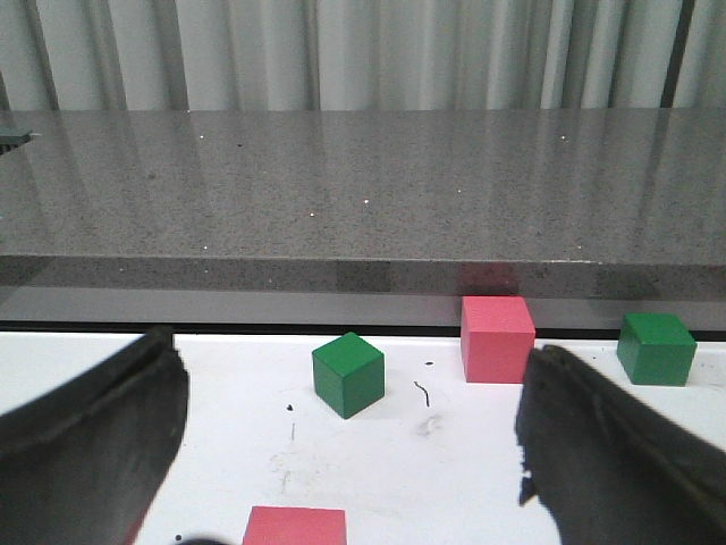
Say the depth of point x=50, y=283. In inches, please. 23.9 in
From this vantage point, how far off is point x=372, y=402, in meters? 0.513 m
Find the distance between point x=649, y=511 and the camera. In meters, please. 0.074 m
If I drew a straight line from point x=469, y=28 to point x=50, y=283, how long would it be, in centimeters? 87.0 cm
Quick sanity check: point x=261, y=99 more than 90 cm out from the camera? yes
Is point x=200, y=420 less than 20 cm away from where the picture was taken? no
